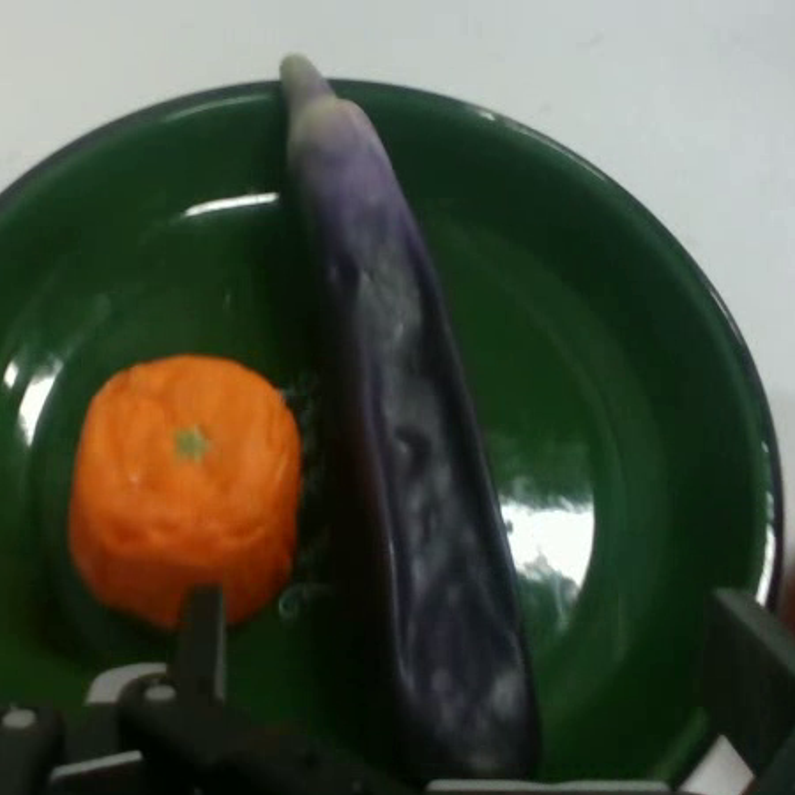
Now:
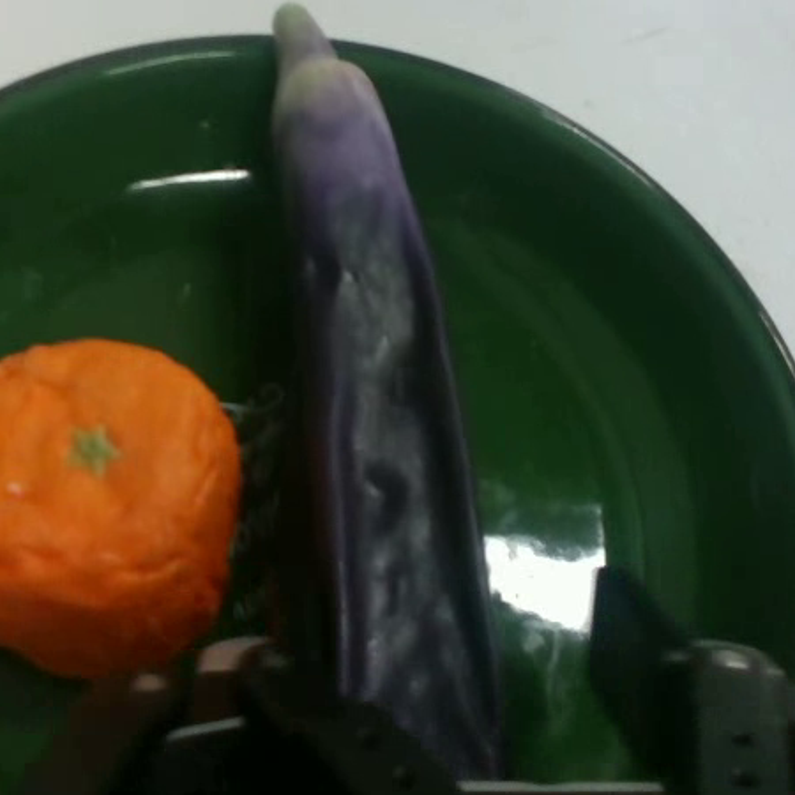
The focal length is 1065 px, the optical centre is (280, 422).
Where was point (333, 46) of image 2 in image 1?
[331, 86]
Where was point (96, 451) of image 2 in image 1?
[193, 445]
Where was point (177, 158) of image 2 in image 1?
[209, 188]
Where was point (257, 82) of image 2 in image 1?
[270, 120]
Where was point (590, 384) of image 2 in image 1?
[570, 348]
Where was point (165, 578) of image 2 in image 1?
[255, 538]
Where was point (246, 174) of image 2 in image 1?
[268, 197]
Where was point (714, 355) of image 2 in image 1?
[668, 317]
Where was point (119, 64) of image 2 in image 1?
[157, 117]
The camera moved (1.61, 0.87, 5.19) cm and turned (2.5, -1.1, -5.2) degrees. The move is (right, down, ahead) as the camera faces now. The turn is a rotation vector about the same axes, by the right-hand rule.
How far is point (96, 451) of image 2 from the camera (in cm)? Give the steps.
Same point in image 1: (193, 445)
Lens distortion: small
Corrected for the turn = (193, 445) rotated by (-2.5, 1.1, 5.2) degrees = (210, 484)
Disparity in x = 210 - 96 = 114 px
Pixels from centre = 210 - 280 = -70 px
Depth = (focal length * move right - pixels from centre * move ahead) / disparity = (1065 * 1.61 - (-70) * 5.19) / 114 = (1714.65 - (-363.3)) / 114 = 2077.95 / 114 = 18.2 cm
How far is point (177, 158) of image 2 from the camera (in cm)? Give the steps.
Same point in image 1: (209, 188)
Lens distortion: small
Corrected for the turn = (209, 188) rotated by (-2.5, 1.1, 5.2) degrees = (249, 232)
Disparity in y = 232 - 158 = 74 px
Pixels from centre = 232 - 422 = -190 px
Depth = (focal length * move down - pixels from centre * move ahead) / disparity = (1065 * 0.87 - (-190) * 5.19) / 74 = (926.55 - (-986.1)) / 74 = 1912.65 / 74 = 25.8 cm
